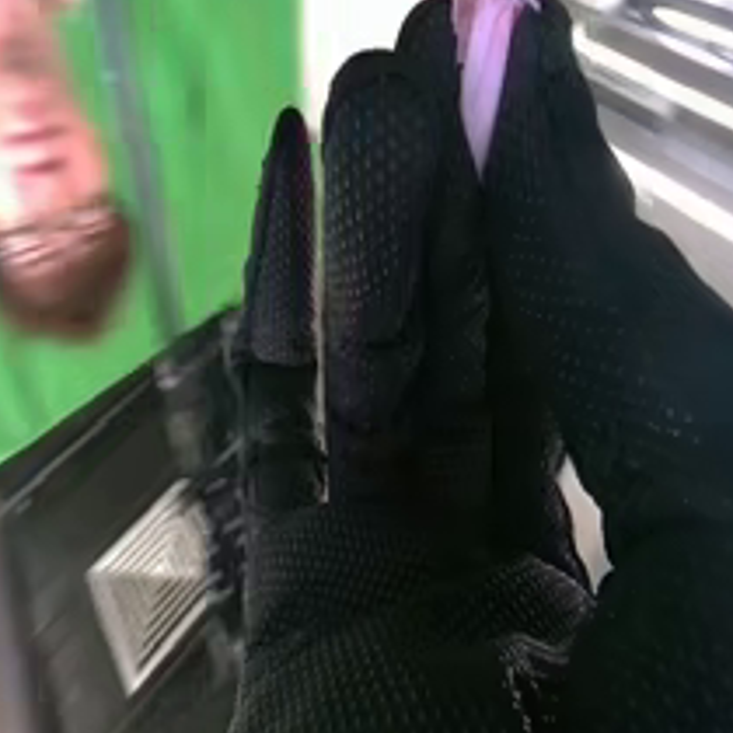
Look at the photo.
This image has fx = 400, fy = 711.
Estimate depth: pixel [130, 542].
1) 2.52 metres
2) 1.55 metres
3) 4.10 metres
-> 1) 2.52 metres
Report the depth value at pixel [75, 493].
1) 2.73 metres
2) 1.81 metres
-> 1) 2.73 metres
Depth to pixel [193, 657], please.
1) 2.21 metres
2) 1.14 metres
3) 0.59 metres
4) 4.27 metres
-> 1) 2.21 metres
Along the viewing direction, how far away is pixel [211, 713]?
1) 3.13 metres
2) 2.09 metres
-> 2) 2.09 metres
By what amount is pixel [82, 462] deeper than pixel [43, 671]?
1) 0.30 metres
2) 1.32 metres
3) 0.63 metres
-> 3) 0.63 metres
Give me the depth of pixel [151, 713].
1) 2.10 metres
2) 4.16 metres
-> 1) 2.10 metres
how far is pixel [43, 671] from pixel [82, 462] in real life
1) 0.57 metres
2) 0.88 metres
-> 2) 0.88 metres
